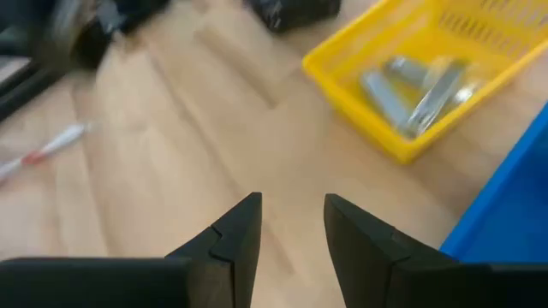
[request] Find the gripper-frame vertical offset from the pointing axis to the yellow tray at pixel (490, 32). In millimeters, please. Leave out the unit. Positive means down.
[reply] -71
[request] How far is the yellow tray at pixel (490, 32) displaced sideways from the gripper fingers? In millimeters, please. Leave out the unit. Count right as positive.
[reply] +168
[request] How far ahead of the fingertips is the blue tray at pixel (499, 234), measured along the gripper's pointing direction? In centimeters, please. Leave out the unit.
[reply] 4.9
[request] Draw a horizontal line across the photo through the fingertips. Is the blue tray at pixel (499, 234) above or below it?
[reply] below
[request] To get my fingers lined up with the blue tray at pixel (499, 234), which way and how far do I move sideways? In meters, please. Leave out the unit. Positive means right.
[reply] +0.133
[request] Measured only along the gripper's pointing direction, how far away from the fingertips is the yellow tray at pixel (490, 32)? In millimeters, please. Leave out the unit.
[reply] 150
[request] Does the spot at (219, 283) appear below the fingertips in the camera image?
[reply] yes
